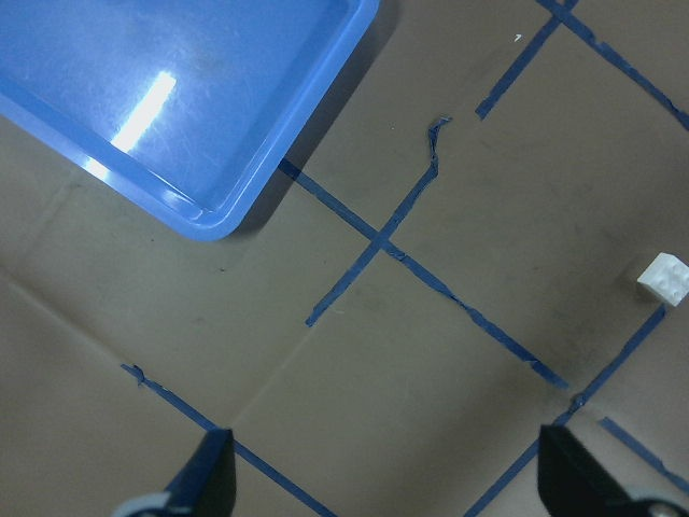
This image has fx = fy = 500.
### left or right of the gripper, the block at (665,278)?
right

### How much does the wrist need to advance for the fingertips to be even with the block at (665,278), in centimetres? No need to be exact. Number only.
26

